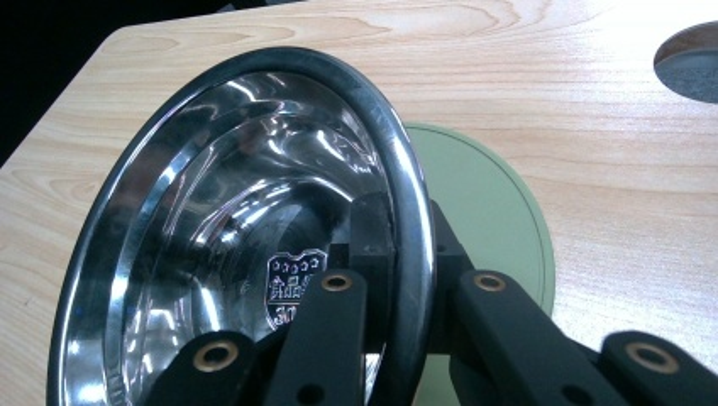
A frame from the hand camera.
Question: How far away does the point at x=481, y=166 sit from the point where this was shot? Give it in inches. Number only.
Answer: 6.9

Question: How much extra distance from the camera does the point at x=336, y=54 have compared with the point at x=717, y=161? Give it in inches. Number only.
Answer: 4.7

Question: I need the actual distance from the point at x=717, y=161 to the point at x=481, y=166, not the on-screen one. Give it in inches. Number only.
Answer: 3.5

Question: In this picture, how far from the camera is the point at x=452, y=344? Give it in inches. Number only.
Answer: 3.0

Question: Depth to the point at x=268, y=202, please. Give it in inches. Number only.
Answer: 6.9

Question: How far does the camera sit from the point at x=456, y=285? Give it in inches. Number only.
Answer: 2.9

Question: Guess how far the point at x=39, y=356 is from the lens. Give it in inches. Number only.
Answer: 8.9

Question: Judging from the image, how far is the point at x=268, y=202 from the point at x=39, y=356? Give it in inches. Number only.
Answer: 7.4

